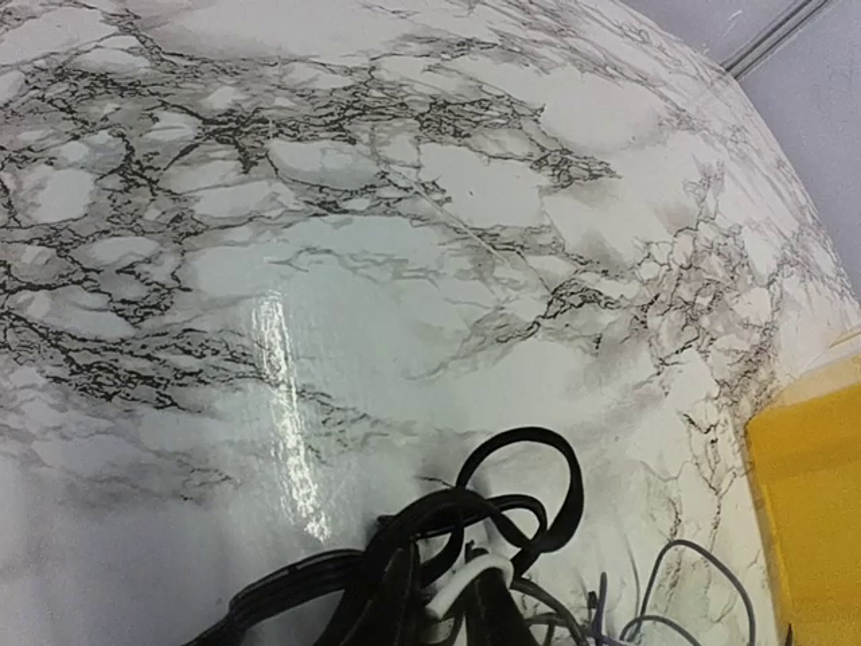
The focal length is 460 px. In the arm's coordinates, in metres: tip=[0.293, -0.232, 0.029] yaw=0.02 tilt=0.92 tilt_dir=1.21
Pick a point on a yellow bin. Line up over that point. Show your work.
Yellow bin: pixel (805, 438)
Where the gripper would land: (406, 559)
Error right in the picture ≈ 0.189 m
Error up in the picture ≈ 0.028 m
Picture right, in the arm's axes = (cos(yaw), sin(yaw)) = (cos(0.02), sin(0.02)) = (1.000, 0.020)
Picture up, in the arm's axes = (-sin(yaw), cos(yaw)) = (-0.020, 1.000)
Move = error right × picture right + error up × picture up = 0.189 × (1.000, 0.020) + 0.028 × (-0.020, 1.000) = (0.188, 0.032) m
Target = tip + move = (0.293, -0.232) + (0.188, 0.032) = (0.481, -0.200) m
Length of the move = √(0.188² + 0.032²) = 0.191 m
Lined up to begin with (within 0.02 m)? 0.191 ≥ 0.02, so no
